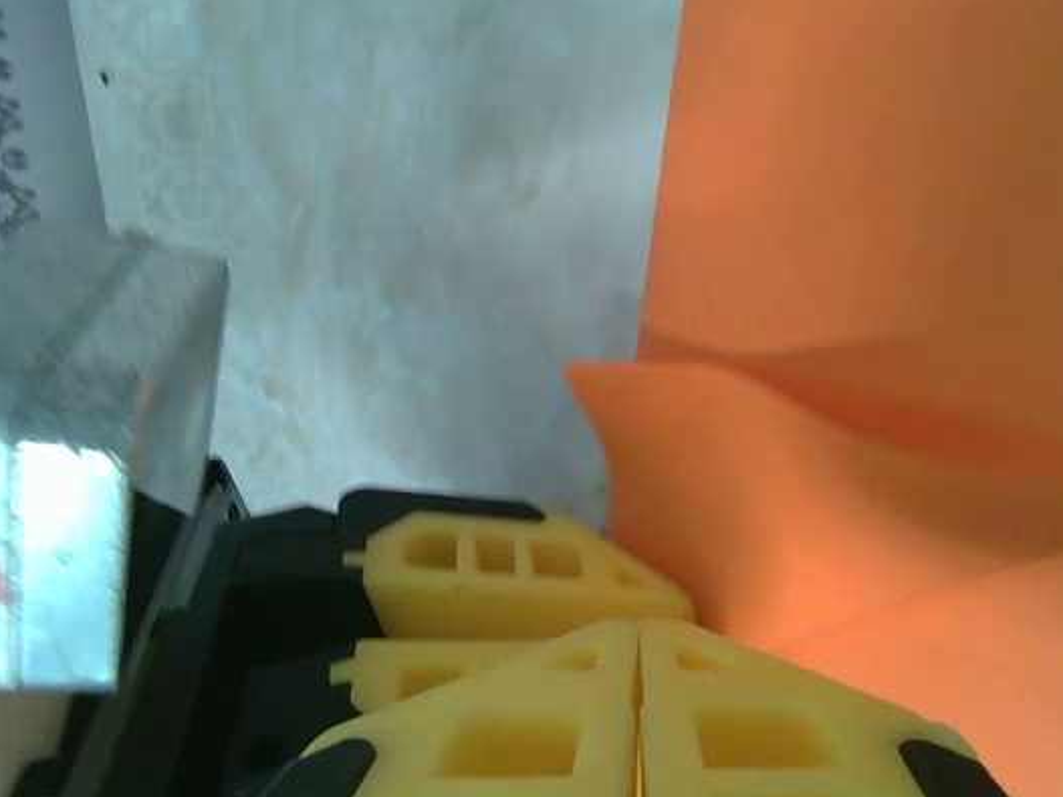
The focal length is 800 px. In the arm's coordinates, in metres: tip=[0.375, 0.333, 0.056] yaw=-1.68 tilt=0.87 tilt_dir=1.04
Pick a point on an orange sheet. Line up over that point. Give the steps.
Orange sheet: pixel (945, 396)
Where the gripper would land: (851, 556)
Error right in the image ≈ 0.013 m
Error up in the image ≈ 0.027 m
Image right, in the arm's axes = (cos(yaw), sin(yaw)) = (cos(-1.68), sin(-1.68)) = (-0.109, -0.994)
Image up, in the arm's axes = (-sin(yaw), cos(yaw)) = (0.994, -0.109)
Move = error right × image right + error up × image up = 0.013 × (-0.109, -0.994) + 0.027 × (0.994, -0.109) = (0.025, -0.016) m
New position = tip + move = (0.375, 0.333) + (0.025, -0.016) = (0.400, 0.317) m
Distance to move = √(0.025² + (-0.016)²) = 0.030 m
Already lined up (within 0.02 m)? 0.030 ≥ 0.02, so no
